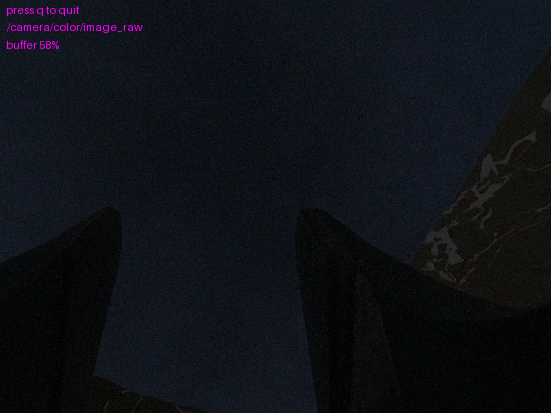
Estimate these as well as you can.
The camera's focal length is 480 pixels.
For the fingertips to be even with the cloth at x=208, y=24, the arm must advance 6.1 centimetres.
